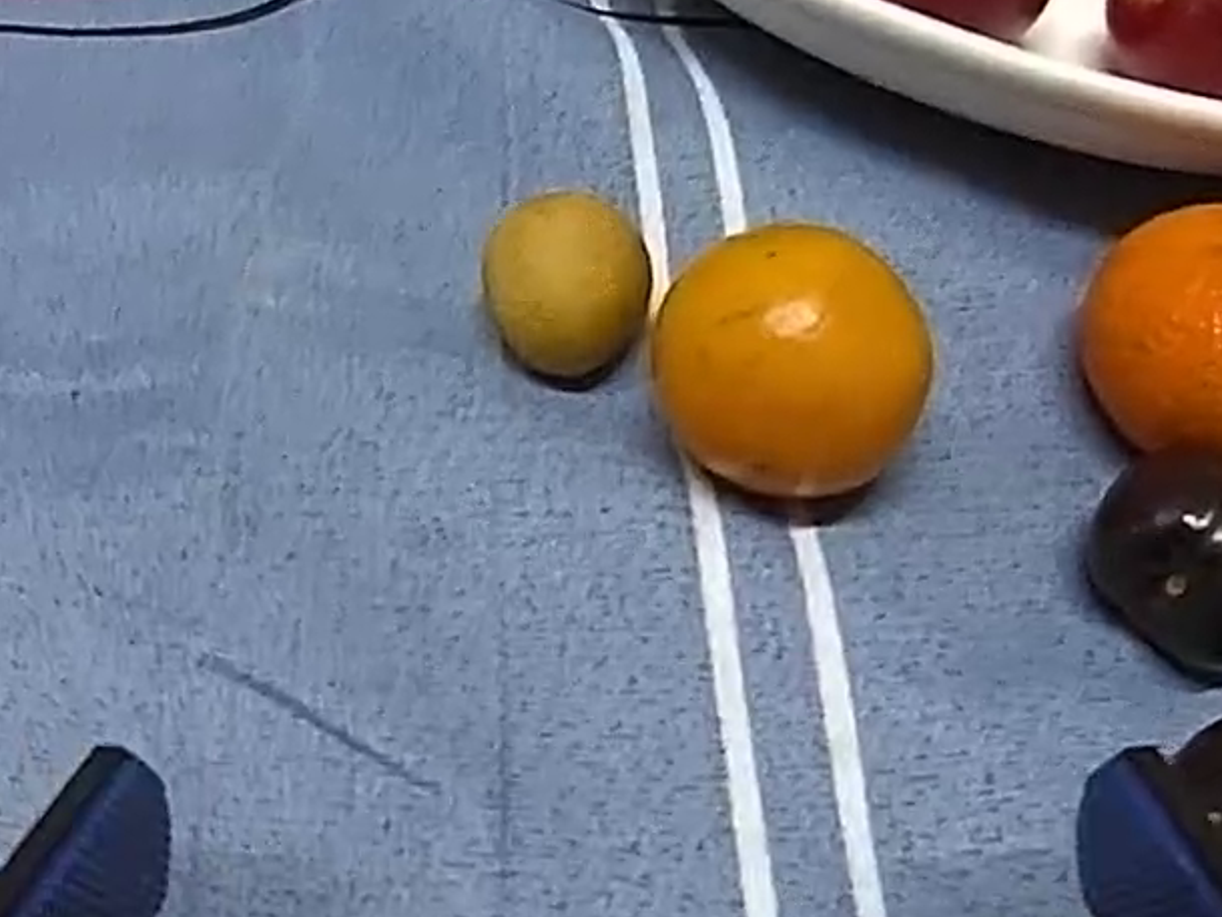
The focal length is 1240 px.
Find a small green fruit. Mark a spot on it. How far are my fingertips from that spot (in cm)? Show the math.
Where the fingertips would meet: at (614, 738), depth: about 13.1 cm
Small green fruit: at (564, 281), depth: about 17.4 cm
Forward = object depth - fingertip depth = 17.4 - 13.1 = 4.3 cm
Right of the fingertips: about -0.7 cm
Down from the fingertips: about -5.4 cm
Distance = sqrt(forward^2 + right^2 + down^2) = sqrt(4.3^2 + (-0.7)^2 + (-5.4)^2) = 6.9 cm
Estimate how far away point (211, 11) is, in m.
0.238
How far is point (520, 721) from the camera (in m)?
0.150
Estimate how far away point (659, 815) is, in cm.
14.4
